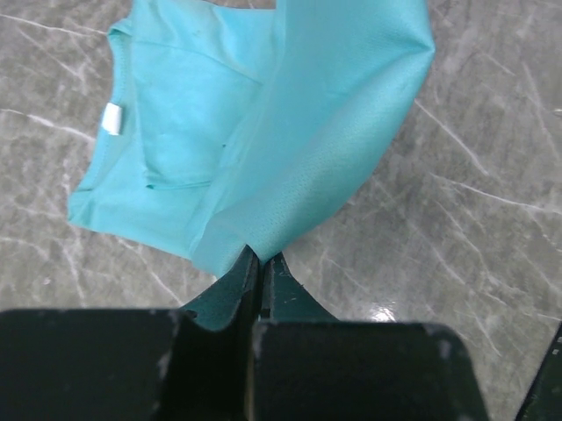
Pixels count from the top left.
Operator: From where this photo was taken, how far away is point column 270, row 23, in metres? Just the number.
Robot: 0.317
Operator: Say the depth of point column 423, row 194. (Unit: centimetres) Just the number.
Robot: 30.4
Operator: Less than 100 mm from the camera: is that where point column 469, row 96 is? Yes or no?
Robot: No
